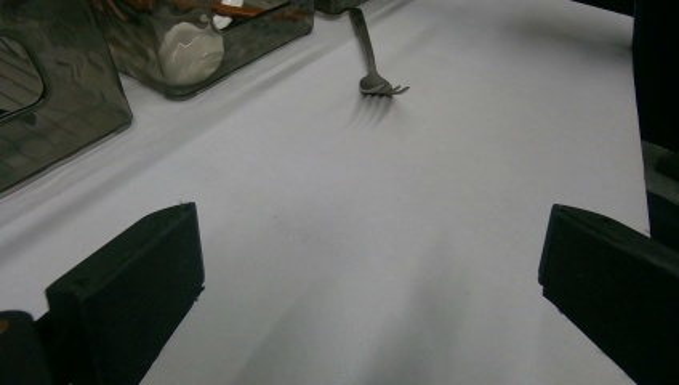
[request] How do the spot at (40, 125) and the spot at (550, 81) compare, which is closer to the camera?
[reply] It's the spot at (40, 125).
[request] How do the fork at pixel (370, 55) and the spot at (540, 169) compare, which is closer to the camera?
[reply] It's the spot at (540, 169).
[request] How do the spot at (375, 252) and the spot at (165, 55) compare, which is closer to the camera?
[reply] It's the spot at (375, 252).
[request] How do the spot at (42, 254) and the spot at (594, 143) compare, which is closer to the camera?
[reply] It's the spot at (42, 254).
